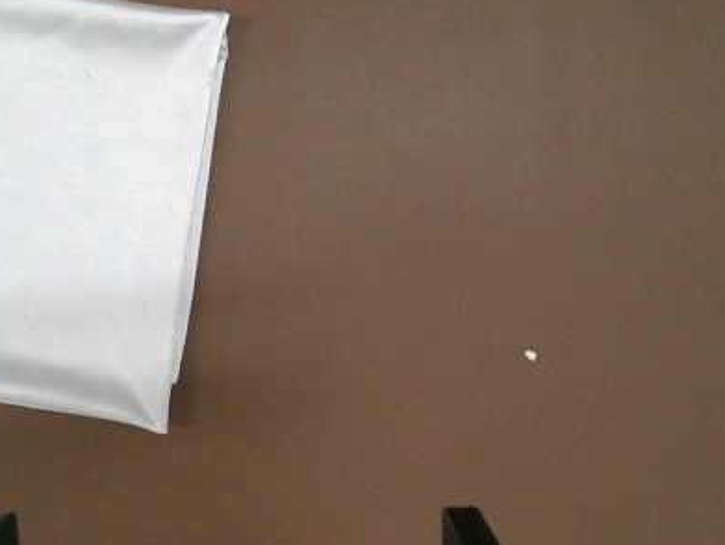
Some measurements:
Q: distance between pixel (381, 132) and pixel (253, 392)? (in cm)
about 24.4 cm
Tell me the distance between pixel (546, 521) and pixel (666, 273). (in cm)
about 23.5 cm
Can you tell how far pixel (666, 273) is from the camera? (in cm)
about 63.1 cm
How far back from the lens is pixel (722, 538)? (in cm)
about 65.7 cm
What's the z-distance of pixel (381, 132) from the camera? (in cm)
about 59.9 cm
